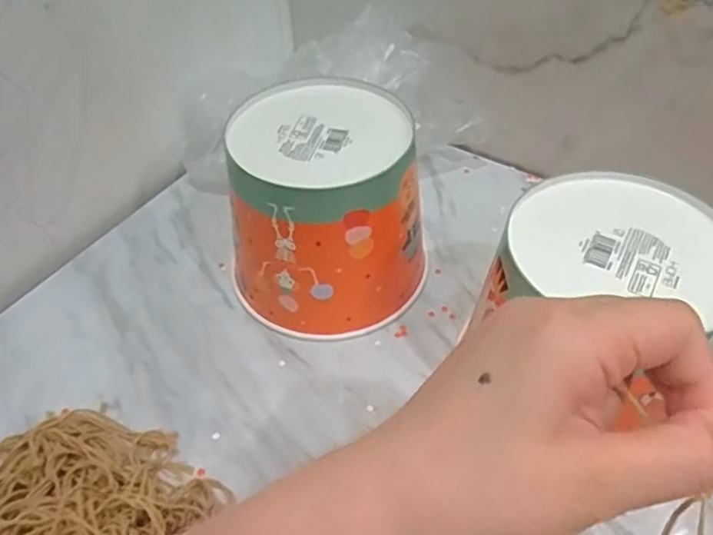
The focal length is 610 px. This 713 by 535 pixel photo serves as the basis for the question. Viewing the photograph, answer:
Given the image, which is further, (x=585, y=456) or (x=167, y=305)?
(x=167, y=305)

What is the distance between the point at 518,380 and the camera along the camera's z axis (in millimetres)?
186

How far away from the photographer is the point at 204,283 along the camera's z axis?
0.51 m

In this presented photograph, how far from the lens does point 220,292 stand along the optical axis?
498 millimetres

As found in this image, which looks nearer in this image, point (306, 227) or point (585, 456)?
point (585, 456)

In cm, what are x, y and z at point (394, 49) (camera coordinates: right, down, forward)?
(3.2, -18.4, 51.8)

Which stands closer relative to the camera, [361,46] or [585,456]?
[585,456]

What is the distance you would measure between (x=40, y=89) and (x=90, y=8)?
71mm

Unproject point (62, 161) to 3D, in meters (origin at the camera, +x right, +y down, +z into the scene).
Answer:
(-0.236, -0.085, 0.494)

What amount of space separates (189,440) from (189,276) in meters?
0.15

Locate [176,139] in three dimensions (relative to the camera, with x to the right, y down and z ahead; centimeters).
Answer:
(-16.9, -12.0, 57.6)

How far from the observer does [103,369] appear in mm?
451

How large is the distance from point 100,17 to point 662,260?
426 millimetres

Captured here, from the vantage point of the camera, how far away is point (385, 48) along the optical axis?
518mm

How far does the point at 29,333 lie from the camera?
1.578ft

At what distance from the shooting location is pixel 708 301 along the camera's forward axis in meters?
0.32

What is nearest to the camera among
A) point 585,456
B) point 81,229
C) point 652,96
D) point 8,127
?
point 585,456

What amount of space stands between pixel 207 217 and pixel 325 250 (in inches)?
7.34

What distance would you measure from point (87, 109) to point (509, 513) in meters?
0.45

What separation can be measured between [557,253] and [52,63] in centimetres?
37.6

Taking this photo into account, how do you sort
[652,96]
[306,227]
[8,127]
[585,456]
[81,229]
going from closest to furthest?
[585,456]
[306,227]
[8,127]
[652,96]
[81,229]

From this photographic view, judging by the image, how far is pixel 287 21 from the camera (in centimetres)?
62.2

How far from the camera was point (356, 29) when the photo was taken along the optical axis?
52.7 centimetres
